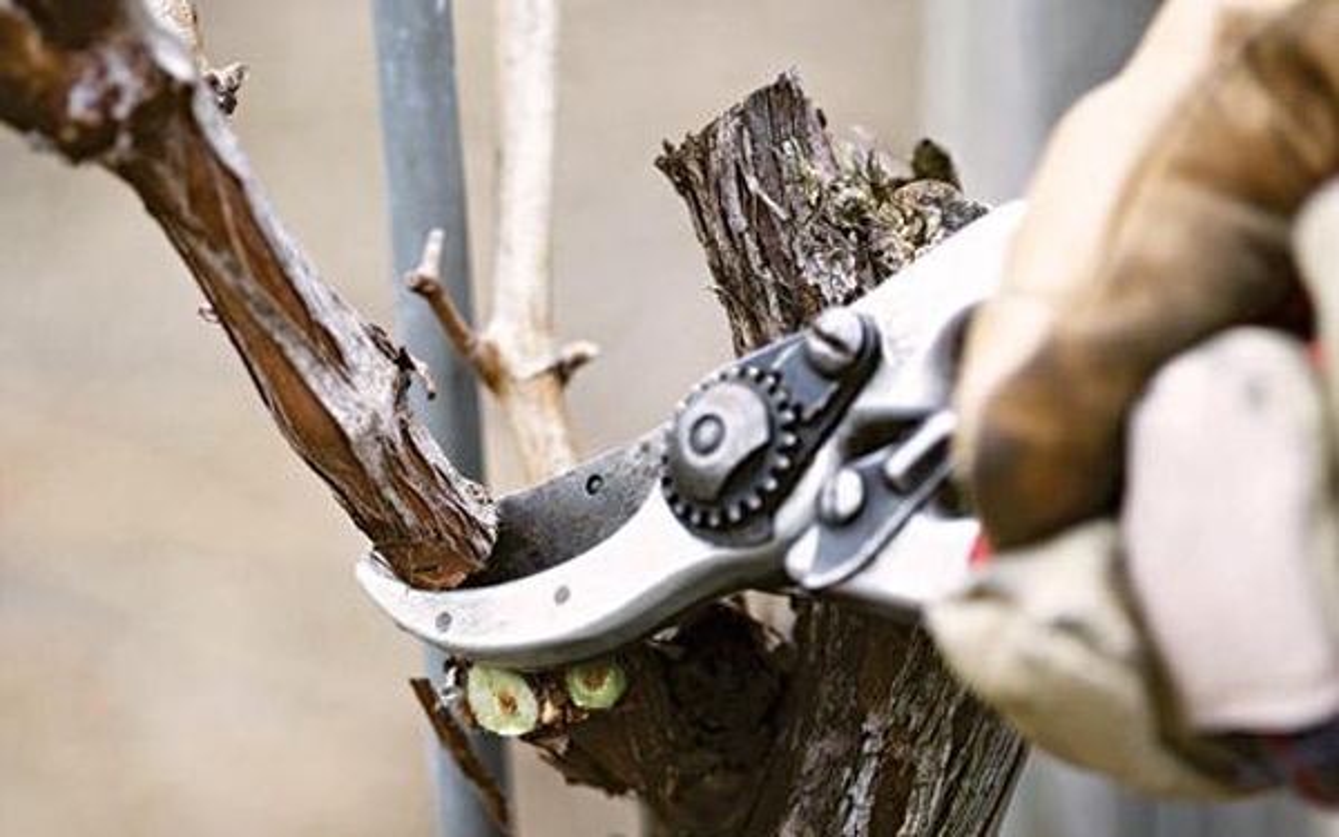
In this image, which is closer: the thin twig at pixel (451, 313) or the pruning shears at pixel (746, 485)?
pruning shears
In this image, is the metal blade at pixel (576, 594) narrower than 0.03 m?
Yes
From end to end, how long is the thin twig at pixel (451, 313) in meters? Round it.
0.03
